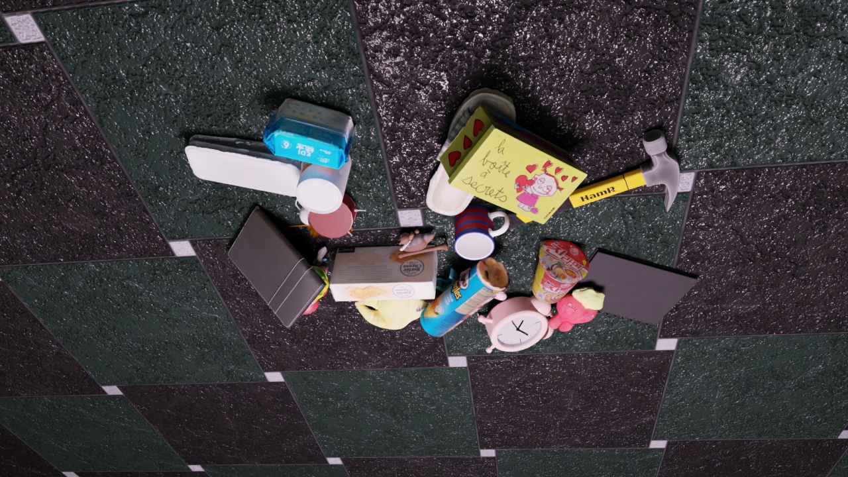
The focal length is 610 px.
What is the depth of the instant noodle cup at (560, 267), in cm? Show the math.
Opposite edges: (555, 239), (555, 303)
True span ≈ 12.8 cm
Span in the image = 303 - 239 = 64 px
Depth = focal length · true span / span in the image = 610 · 12.8 / 64 = 122.0 cm
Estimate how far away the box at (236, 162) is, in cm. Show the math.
Opposite edges: (184, 149), (301, 171)
True span ≈ 21.3 cm
Span in the image = √((301 - 184)² + (171 - 149)²) = 119 px
Depth = focal length · true span / span in the image = 610 · 21.3 / 119 = 109.2 cm
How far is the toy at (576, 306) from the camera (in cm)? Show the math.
Opposite edges: (548, 323), (604, 294)
True span ≈ 13.3 cm
Span in the image = √((604 - 548)² + (323 - 294)²) = 63 px
Depth = focal length · true span / span in the image = 610 · 13.3 / 63 = 128.8 cm
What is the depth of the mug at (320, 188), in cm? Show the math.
Opposite edges: (349, 156), (304, 208)
True span ≈ 12.0 cm
Span in the image = √((349 - 304)² + (208 - 156)²) = 69 px
Depth = focal length · true span / span in the image = 610 · 12.0 / 69 = 106.1 cm
